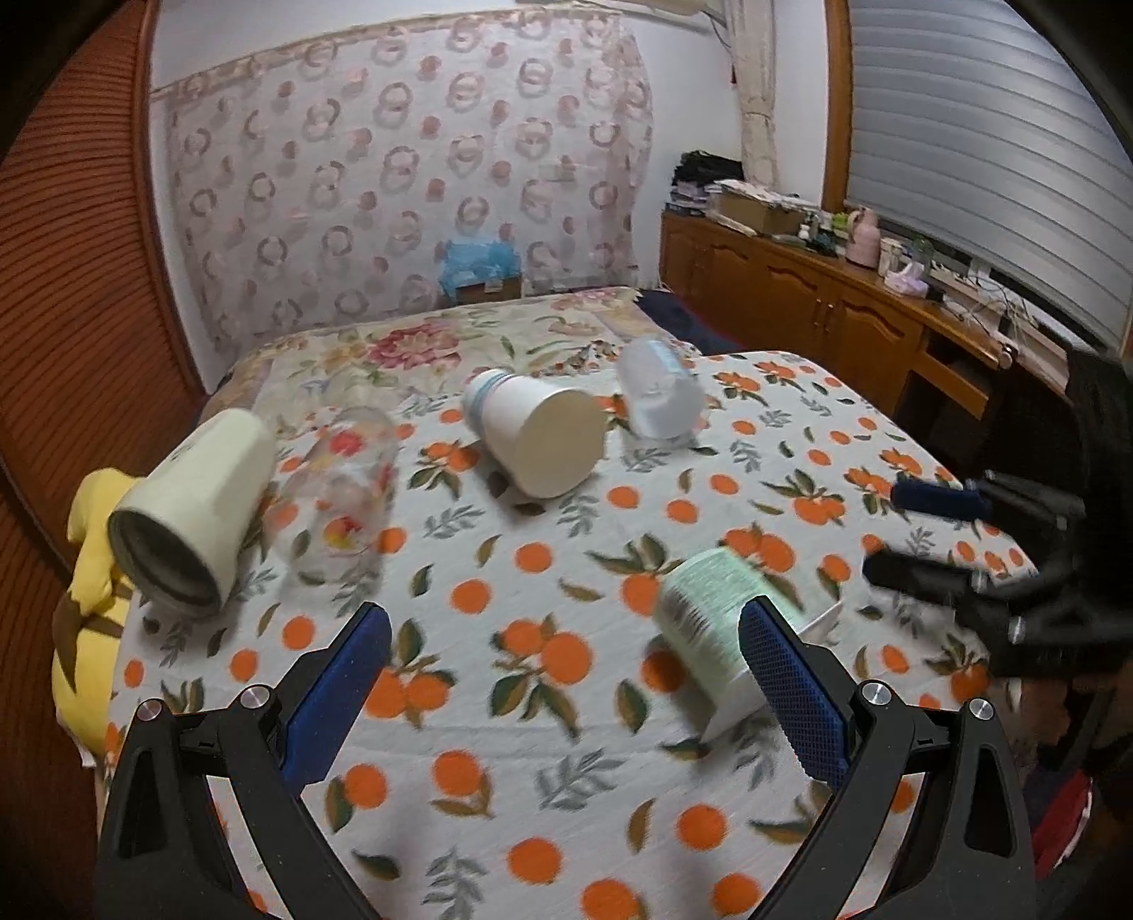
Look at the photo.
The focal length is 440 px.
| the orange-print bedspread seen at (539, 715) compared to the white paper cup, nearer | orange-print bedspread |
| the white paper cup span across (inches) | 2.5 |
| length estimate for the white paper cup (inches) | 3.7 |
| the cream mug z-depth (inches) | 6.6 |
